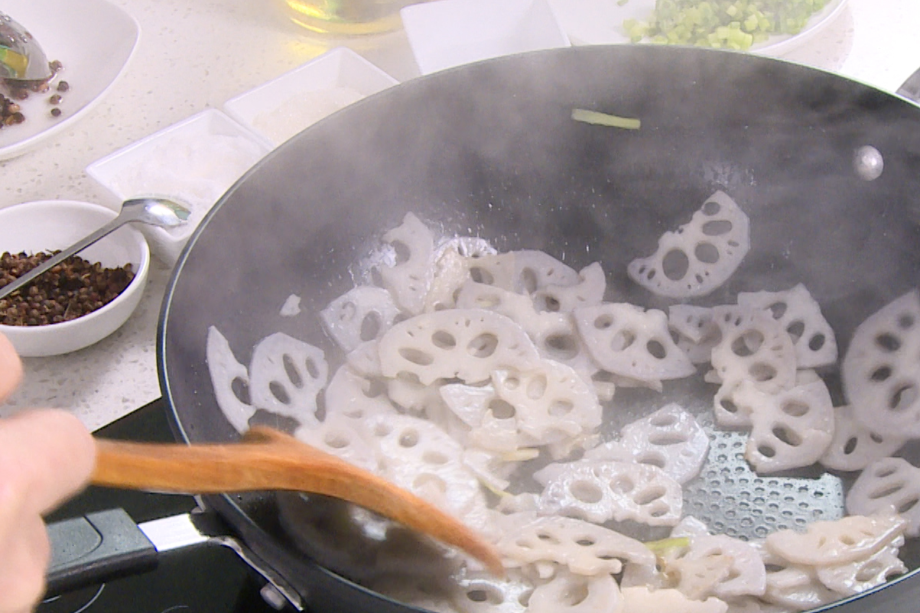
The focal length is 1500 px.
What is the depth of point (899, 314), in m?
0.58
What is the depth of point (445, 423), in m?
0.57
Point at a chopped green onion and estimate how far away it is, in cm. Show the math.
Pixel: (603, 119)
Opposite edges: (571, 113), (639, 126)
Size in the image = sqrt((639 - 571)^2 + (126 - 113)^2) = 69 px
Actual size: about 2.8 cm
Distance from the camera = focal length * actual size / size in the image = 1500 * 2.8 / 69 = 60.9 cm
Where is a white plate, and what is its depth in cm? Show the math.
Pixel: (307, 93)
Opposite edges: (234, 119), (376, 68)
Size in the image = sqrt((376 - 234)^2 + (119 - 68)^2) = 151 px
Actual size: about 6.6 cm
Distance from the camera = focal length * actual size / size in the image = 1500 * 6.6 / 151 = 65.6 cm
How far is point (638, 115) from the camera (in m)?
0.60
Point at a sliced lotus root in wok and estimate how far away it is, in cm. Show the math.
Pixel: (454, 346)
Opposite edges: (380, 349), (532, 342)
Size in the image = sqrt((532 - 380)^2 + (349 - 342)^2) = 152 px
Actual size: about 5.9 cm
Distance from the camera = focal length * actual size / size in the image = 1500 * 5.9 / 152 = 58.2 cm
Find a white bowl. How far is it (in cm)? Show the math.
Pixel: (180, 171)
Opposite edges: (111, 204), (258, 136)
Size in the image = sqrt((258 - 111)^2 + (204 - 136)^2) = 162 px
Actual size: about 6.7 cm
Distance from the camera = focal length * actual size / size in the image = 1500 * 6.7 / 162 = 62.0 cm
